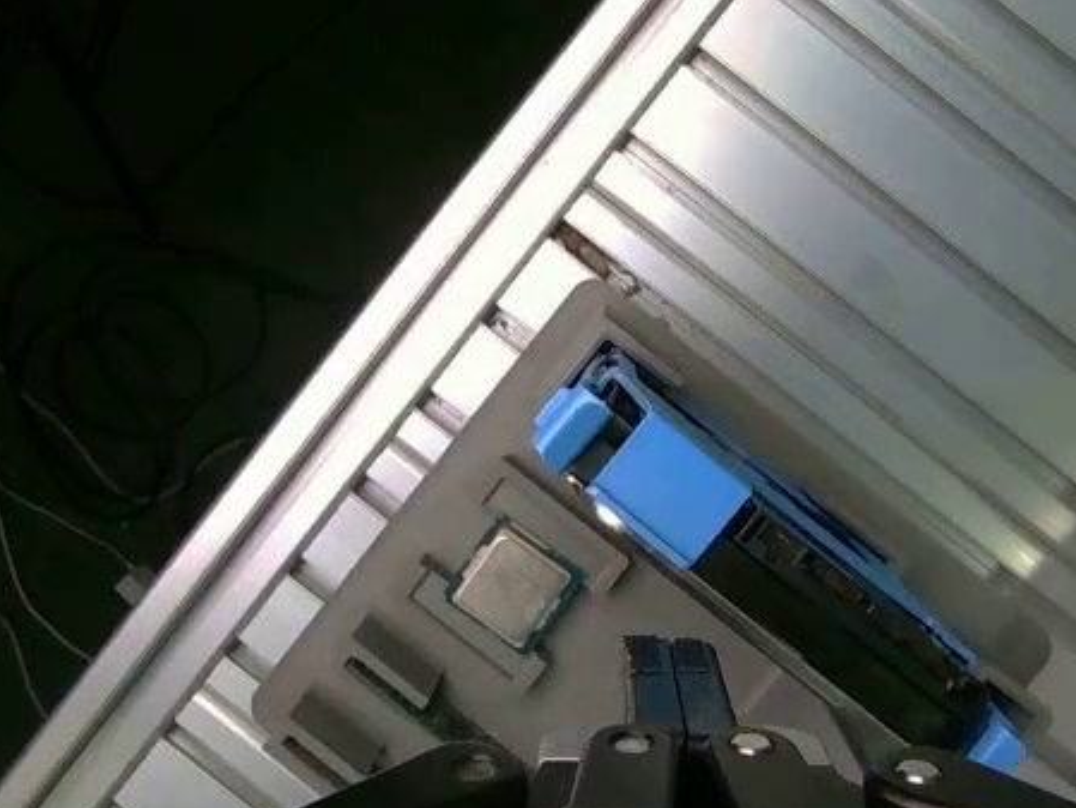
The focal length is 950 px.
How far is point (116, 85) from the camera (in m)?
1.18
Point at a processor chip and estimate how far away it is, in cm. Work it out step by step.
Pixel: (514, 583)
Edges: (473, 559), (553, 616)
Size in pixels = sqrt((553 - 473)**2 + (616 - 559)**2) = 98 px
Actual size ~ 3.5 cm
Depth = focal length * actual size / size in pixels = 950 * 3.5 / 98 = 33.9 cm
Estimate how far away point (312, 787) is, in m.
0.32
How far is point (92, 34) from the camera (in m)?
1.17
